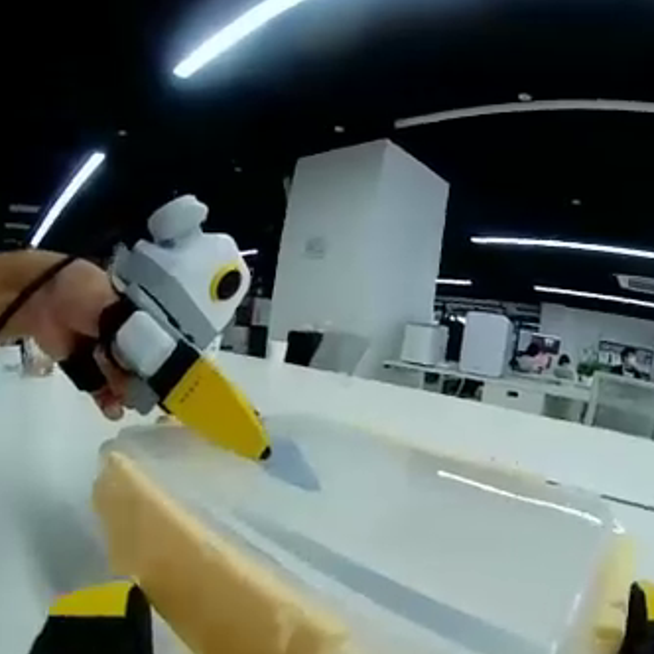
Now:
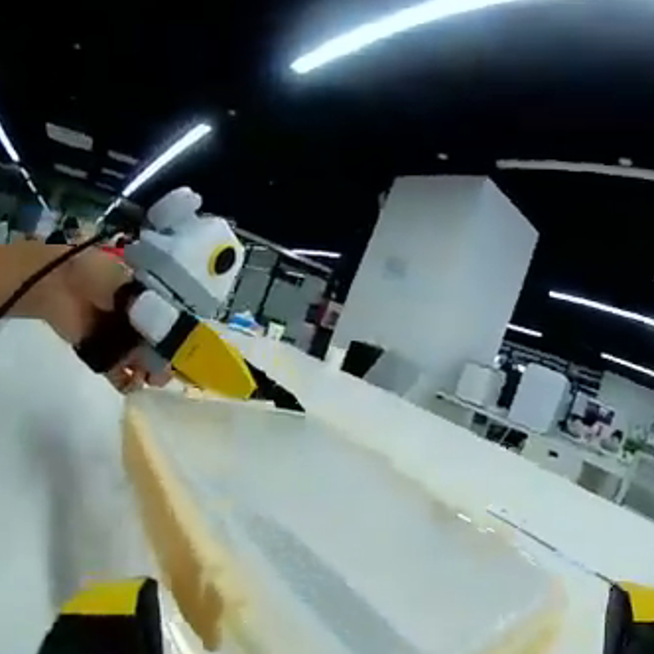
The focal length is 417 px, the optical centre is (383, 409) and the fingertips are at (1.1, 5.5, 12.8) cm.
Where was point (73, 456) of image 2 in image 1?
[55, 514]
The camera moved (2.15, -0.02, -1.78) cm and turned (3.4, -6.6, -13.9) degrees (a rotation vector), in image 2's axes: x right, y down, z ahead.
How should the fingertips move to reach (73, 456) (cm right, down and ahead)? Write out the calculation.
Match in image 1: (55, 514)
Lens distortion: too large to triangulate
Estimated depth ≈ 24.1 cm
Right of the camera ≈ -22.6 cm
Down from the camera ≈ 3.4 cm
From the fingertips = (right, down, depth) - fingertips = (-22.6, 3.4, 24.1) - (1.1, 5.5, 12.8) = (-23.7, -2.1, 11.3) cm
Between the fingers? no
